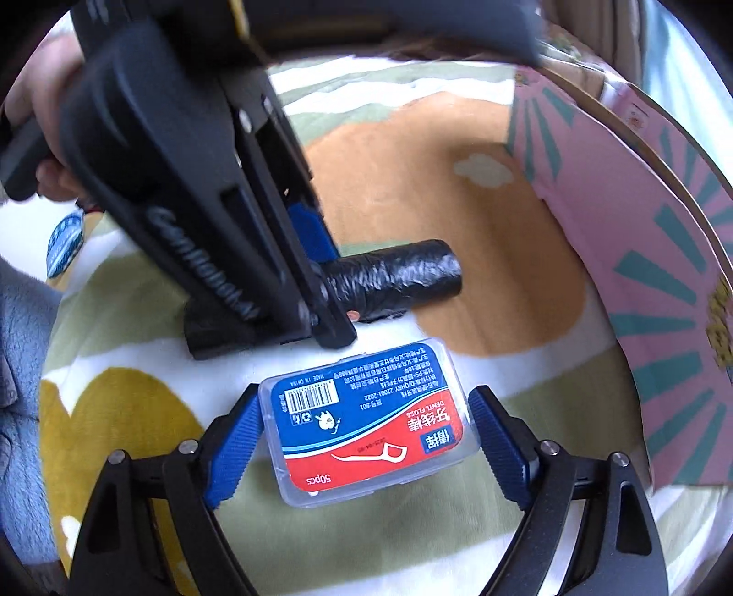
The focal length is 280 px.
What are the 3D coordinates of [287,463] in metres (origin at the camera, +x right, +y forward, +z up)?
(-0.028, 0.086, -0.053)

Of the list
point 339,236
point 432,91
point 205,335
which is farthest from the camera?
point 432,91

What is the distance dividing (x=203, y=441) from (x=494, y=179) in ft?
0.743

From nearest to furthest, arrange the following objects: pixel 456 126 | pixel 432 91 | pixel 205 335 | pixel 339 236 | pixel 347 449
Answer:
pixel 347 449, pixel 205 335, pixel 339 236, pixel 456 126, pixel 432 91

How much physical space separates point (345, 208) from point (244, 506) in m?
0.174

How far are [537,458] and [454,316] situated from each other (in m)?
0.087

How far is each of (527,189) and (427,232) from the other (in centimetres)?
9.7

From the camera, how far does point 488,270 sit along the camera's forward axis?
146mm

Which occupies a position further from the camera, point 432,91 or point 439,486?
point 432,91

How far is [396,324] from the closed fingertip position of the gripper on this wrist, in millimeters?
35

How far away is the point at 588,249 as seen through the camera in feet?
0.442

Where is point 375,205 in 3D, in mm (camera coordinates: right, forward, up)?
(5, 168, 68)

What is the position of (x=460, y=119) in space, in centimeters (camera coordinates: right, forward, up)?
(8.7, 20.7, 18.2)

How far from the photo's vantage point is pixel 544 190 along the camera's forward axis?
165 millimetres

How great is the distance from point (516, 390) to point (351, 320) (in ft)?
0.287

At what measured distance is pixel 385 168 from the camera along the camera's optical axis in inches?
7.14

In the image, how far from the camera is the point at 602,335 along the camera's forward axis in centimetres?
12.3

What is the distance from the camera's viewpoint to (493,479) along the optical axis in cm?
10.4

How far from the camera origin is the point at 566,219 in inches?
5.86

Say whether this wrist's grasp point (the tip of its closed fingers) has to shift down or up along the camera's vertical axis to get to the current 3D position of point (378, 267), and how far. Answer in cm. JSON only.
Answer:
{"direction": "up", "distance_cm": 5.7}

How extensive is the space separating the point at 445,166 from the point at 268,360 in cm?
17.7

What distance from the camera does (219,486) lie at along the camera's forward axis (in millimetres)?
61

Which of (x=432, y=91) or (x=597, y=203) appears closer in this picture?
(x=597, y=203)

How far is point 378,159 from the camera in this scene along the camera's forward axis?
0.185 meters

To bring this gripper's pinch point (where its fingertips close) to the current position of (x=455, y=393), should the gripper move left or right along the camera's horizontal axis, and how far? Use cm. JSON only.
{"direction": "right", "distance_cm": 3.2}

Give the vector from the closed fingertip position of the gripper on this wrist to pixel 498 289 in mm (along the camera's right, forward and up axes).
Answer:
(70, 12, 50)

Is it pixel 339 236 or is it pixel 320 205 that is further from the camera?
pixel 339 236
